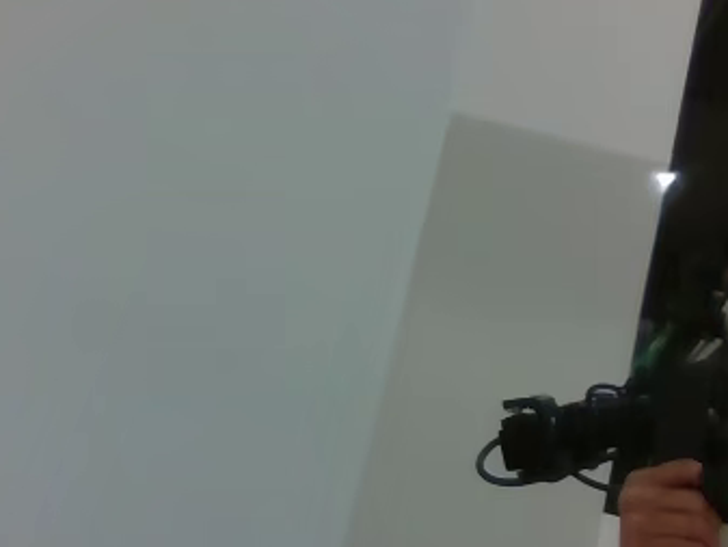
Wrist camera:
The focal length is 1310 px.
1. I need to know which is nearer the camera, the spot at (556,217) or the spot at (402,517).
The spot at (402,517)
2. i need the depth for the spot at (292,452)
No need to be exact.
84 centimeters
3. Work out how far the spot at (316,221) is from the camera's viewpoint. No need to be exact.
90 centimeters
